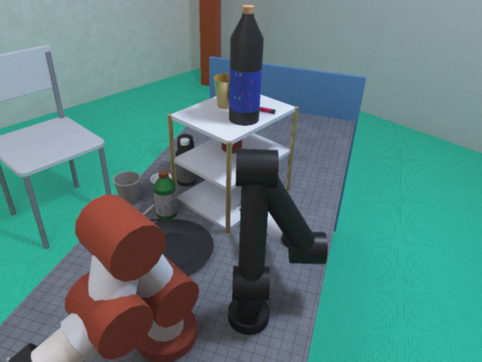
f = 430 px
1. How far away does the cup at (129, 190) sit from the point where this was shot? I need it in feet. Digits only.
4.4
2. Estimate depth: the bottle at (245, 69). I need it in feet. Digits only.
3.7
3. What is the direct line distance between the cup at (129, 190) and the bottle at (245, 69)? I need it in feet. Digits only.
1.8
